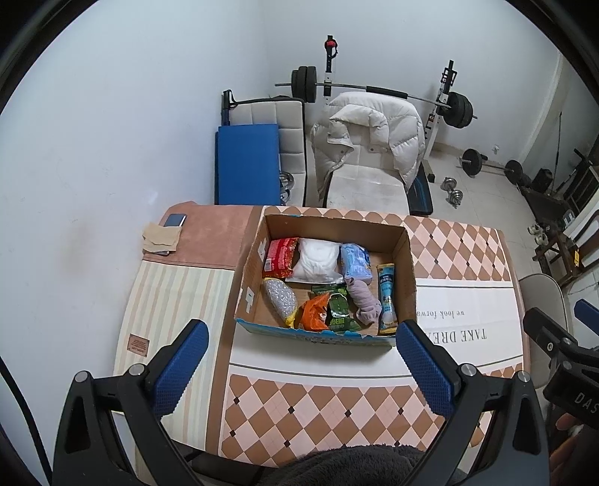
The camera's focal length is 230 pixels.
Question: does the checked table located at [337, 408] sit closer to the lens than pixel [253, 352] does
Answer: yes

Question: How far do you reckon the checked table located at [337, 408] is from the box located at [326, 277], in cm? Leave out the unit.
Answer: 29.0

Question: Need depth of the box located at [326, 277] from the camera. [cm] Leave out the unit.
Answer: 50.2

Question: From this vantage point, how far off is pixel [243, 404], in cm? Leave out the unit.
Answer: 40.0

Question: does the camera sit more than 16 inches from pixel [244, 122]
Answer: yes

